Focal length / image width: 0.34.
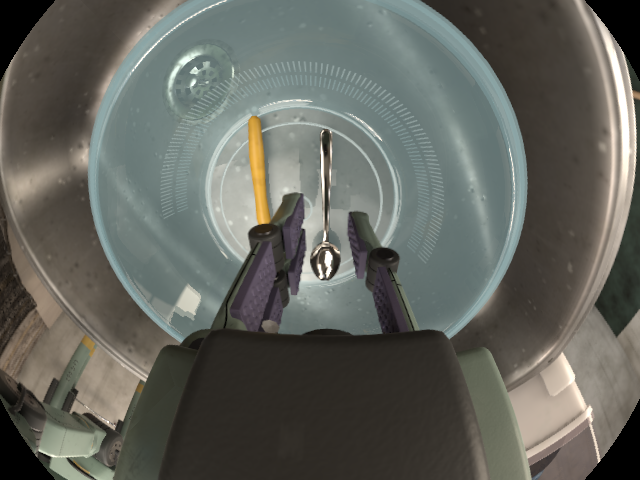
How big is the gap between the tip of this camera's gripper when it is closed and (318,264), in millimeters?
81

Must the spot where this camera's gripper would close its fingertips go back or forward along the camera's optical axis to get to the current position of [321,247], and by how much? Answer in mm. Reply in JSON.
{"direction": "forward", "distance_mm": 66}

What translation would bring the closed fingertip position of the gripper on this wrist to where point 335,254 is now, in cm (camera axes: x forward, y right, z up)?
(6.8, 1.1, -1.6)

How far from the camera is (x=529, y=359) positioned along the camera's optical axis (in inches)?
5.50

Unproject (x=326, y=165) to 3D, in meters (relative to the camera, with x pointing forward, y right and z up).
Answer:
(0.159, 0.005, 0.057)

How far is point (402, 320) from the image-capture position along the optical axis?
6.7 centimetres

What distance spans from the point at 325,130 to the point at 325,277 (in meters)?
0.136

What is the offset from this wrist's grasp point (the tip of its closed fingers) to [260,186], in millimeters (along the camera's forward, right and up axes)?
(32, -52, 41)

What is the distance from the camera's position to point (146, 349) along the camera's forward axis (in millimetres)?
146

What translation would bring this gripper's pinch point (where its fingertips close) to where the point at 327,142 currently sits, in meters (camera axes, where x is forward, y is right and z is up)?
(0.018, 0.002, 0.071)

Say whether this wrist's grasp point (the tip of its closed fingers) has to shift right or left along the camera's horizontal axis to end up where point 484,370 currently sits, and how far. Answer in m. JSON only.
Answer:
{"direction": "right", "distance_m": 0.033}

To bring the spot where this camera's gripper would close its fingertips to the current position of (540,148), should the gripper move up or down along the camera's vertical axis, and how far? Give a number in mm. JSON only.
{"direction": "up", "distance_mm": 52}

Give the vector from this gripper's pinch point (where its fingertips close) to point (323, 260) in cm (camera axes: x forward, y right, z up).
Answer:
(7.6, -0.1, -2.2)

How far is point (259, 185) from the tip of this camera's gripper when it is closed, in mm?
74

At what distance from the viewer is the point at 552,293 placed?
106 mm

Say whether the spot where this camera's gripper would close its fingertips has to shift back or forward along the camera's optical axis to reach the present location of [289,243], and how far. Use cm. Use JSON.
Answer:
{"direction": "back", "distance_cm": 3.2}

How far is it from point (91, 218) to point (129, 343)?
0.455 ft

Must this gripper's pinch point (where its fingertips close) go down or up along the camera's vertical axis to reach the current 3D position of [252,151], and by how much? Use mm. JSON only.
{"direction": "up", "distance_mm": 65}

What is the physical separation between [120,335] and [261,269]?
19.7cm

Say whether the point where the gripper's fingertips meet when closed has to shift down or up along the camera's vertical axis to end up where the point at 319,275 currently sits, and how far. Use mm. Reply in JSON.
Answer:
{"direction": "down", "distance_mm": 37}
